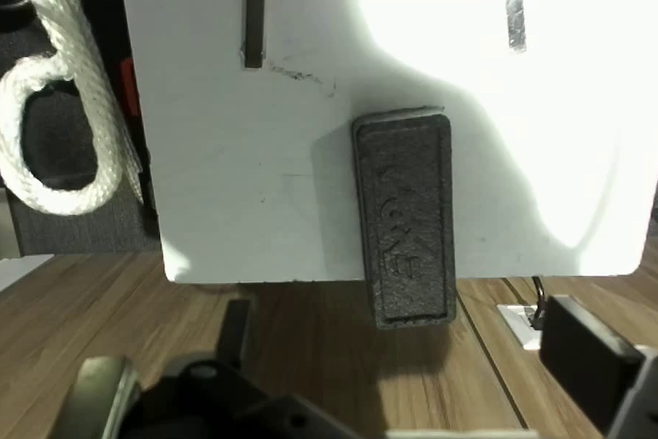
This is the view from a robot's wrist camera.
If the camera faces along -z, as in OpenGL, which would have the larger z coordinate, the black oblong block located at (404, 218) or the white outlet?
Answer:
The black oblong block.
If a loop walks image rows from top to bottom, which of the white outlet or the black oblong block located at (404, 218) does it hit first?
Answer:
The black oblong block.
By the rule that equal-sized things look smaller with distance, which of two equal-sized objects at these positions would seem largest, the black oblong block located at (404, 218) or the white outlet?
Answer:
The black oblong block.
To make the white outlet's bounding box enclose the black oblong block located at (404, 218) as well, do you extend it on the left or right side?
Answer:
Left.
If the image were rotated by four quarter turns, would the white outlet sit on the right or left?
Answer:
Right.
